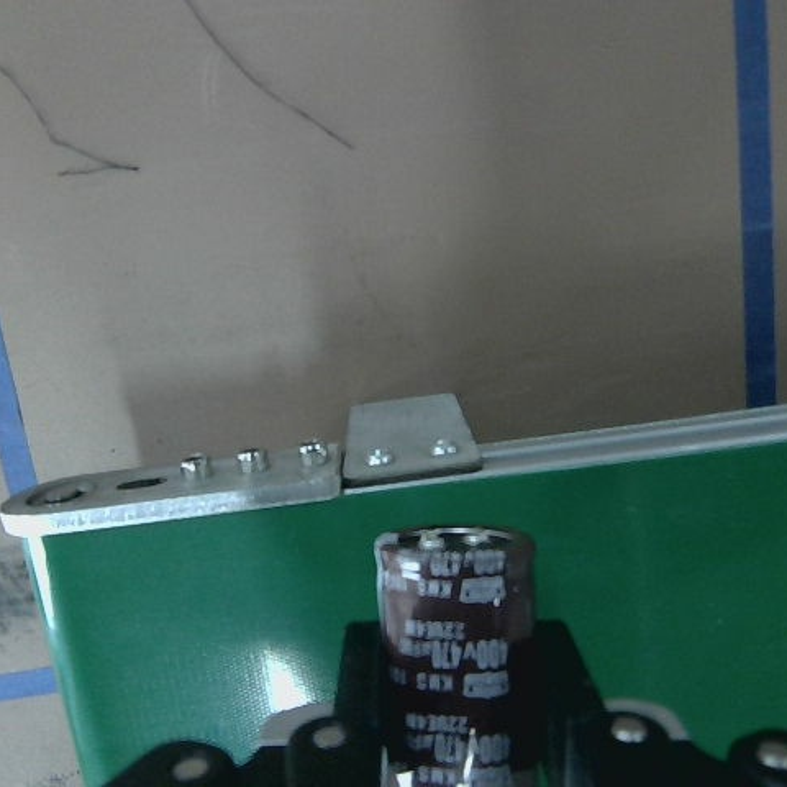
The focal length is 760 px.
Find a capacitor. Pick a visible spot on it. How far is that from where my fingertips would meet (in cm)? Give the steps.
Where the fingertips would meet: pixel (453, 668), depth ≈ 16.0 cm
Capacitor: pixel (453, 586), depth ≈ 12.9 cm
Ahead = object depth - fingertip depth = 12.9 - 16.0 = -3.1 cm
Right of the fingertips ≈ -0.2 cm
Down from the fingertips ≈ -2.5 cm
Straight-line distance = sqrt(ahead^2 + right^2 + down^2) = sqrt((-3.1)^2 + (-0.2)^2 + (-2.5)^2) = 4.0 cm
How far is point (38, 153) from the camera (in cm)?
22.6
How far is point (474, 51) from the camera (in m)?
0.22
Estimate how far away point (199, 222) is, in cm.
23.2
